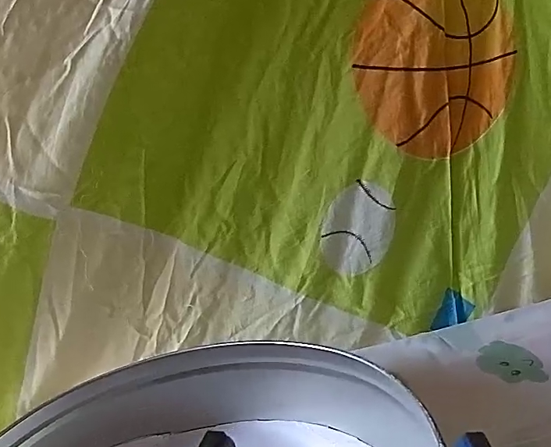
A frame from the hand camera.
Which is more close to camera, the point at (106,239) or the point at (143,420)?

The point at (143,420) is closest.

Tell me how far into the scene the point at (97,212) sits, measured from the camera.

Estimated at 340 mm.

How far does the camera sit from the point at (4,403)?

370 mm.

Tell me the distance from the camera to the point at (478,40).

It's 328 mm away.

Estimate how far from the lens the point at (464,221) is.

That's 360 mm.

How far away does the point at (334,12) sit from the point where this was shot?

331 mm or so.

